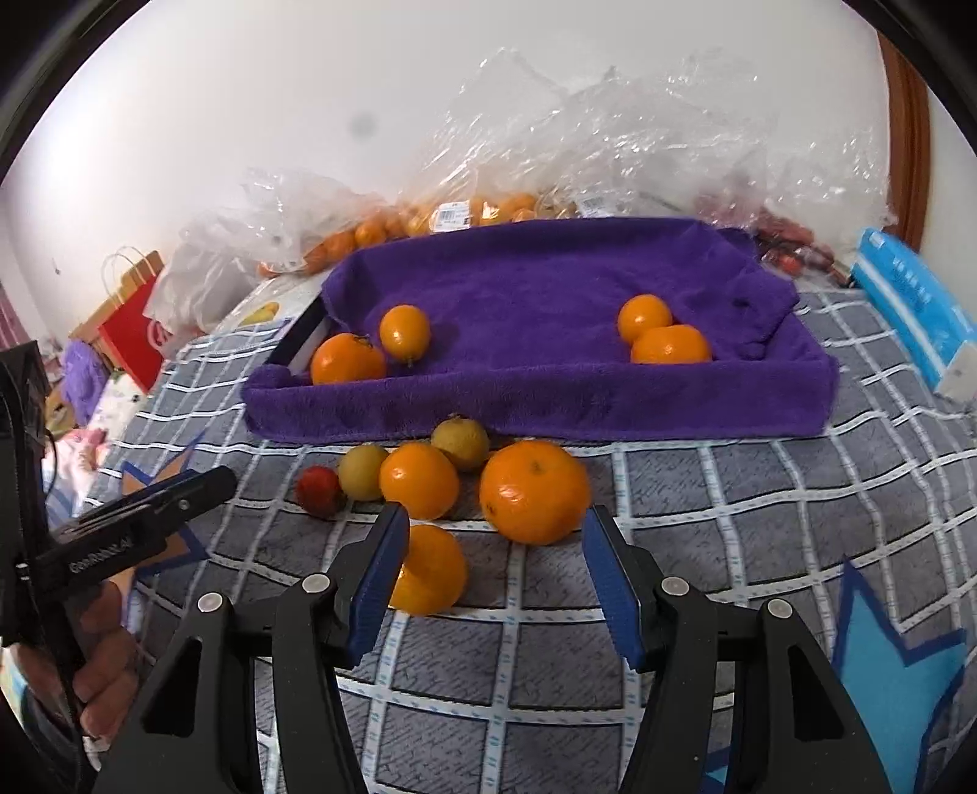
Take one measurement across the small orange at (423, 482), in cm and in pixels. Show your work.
Actual span ≈ 3.3 cm
Edge pixels: (387, 457), (453, 503)
Span in pixels = √((453 - 387)² + (503 - 457)²) = 80 px
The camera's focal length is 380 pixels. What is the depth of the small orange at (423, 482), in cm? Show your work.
Distance = focal length · actual span / span in pixels = 380 · 3.3 / 80 = 15.7 cm
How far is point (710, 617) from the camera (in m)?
0.06
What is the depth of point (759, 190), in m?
0.24
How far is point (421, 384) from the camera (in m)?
0.17
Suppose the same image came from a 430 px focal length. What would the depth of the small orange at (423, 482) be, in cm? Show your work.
Distance = focal length · actual span / span in pixels = 430 · 3.3 / 80 = 17.7 cm
